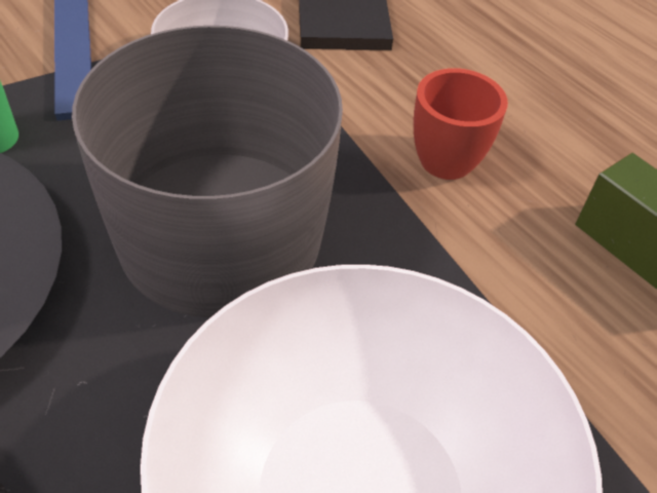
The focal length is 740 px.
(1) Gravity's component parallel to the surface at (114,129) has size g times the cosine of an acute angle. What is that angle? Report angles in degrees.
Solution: 3°
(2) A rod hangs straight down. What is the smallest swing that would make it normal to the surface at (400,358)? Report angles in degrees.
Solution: 37°
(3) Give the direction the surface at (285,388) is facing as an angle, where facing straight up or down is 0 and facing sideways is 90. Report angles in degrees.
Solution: 36°
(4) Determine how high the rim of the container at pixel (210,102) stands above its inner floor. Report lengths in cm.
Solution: 8 cm
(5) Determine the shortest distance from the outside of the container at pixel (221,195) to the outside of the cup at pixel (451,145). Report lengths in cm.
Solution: 6 cm
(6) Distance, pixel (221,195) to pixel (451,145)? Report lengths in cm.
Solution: 15 cm
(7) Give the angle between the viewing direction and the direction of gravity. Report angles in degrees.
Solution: 40°
